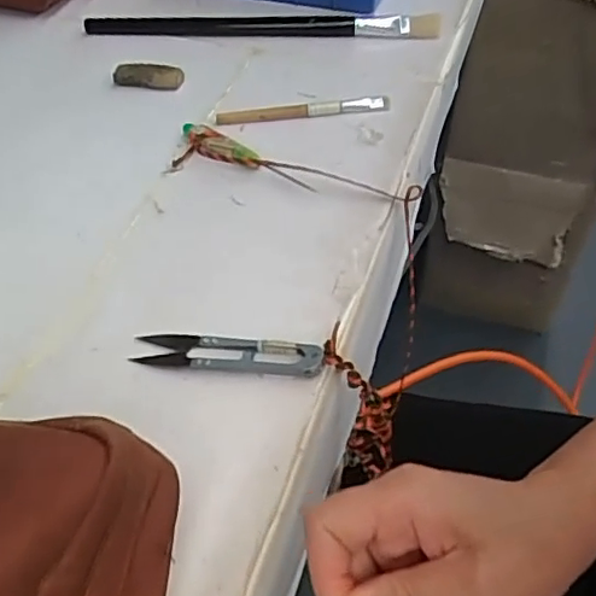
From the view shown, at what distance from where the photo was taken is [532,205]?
105.4cm

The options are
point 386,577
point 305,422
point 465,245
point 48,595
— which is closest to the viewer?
point 48,595

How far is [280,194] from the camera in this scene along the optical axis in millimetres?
457

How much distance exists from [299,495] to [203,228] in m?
0.19

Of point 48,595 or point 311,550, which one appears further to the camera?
point 311,550

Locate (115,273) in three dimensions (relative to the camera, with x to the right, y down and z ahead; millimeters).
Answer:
(-110, -15, 425)

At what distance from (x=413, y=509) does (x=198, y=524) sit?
0.11 m

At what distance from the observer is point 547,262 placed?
1.11 m

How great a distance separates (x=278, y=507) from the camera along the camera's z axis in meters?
0.33

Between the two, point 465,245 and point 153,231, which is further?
point 465,245

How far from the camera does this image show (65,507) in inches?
9.58

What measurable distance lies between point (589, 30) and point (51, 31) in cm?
66.1

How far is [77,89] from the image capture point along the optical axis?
0.57 metres

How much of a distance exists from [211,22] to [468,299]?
2.737 feet

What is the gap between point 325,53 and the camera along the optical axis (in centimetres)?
57.7

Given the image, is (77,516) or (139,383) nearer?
(77,516)

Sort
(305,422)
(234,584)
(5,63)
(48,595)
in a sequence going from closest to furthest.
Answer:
(48,595), (234,584), (305,422), (5,63)

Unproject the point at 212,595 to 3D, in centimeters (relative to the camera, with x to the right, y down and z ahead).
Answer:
(-3.5, 12.4, 29.9)

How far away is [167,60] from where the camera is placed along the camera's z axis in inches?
21.84

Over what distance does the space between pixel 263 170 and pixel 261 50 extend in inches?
6.28

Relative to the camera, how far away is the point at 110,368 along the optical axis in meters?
0.38

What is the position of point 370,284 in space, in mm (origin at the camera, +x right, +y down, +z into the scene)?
(44, -9, 413)

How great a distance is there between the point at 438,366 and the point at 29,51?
457mm
